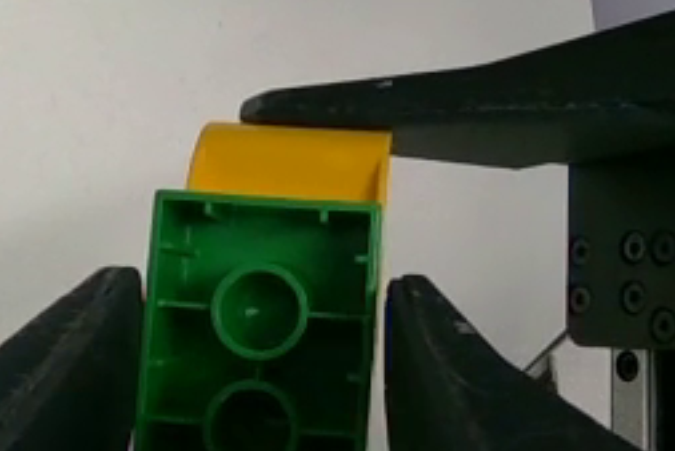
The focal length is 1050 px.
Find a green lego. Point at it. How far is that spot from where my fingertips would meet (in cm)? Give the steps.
Where the fingertips would meet: at (258, 292), depth ≈ 14.9 cm
Green lego: at (262, 284), depth ≈ 13.6 cm
Ahead = object depth − fingertip depth = 13.6 − 14.9 = -1.3 cm
Right of the fingertips ≈ 0.1 cm
Down from the fingertips ≈ -0.3 cm
Total distance = √(ahead² + right² + down²) = √((-1.3)² + 0.1² + (-0.3)²) = 1.3 cm
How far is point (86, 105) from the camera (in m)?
0.429
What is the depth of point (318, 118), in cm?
17.5
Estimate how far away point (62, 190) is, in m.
0.422
